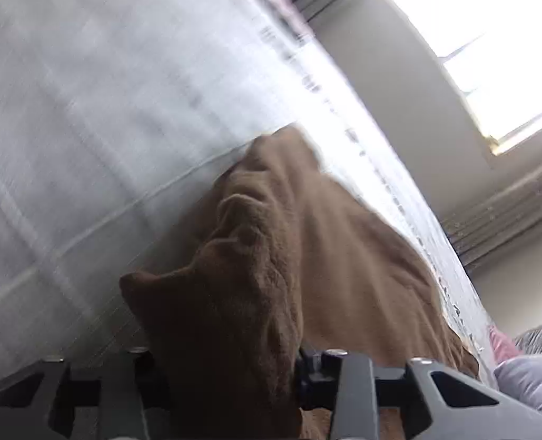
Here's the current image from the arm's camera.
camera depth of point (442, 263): 104.4 centimetres.
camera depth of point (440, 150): 231.3 centimetres.
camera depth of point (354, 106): 115.9 centimetres.
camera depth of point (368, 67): 224.8 centimetres.
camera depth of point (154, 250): 19.0 centimetres.
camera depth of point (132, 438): 5.9 centimetres.
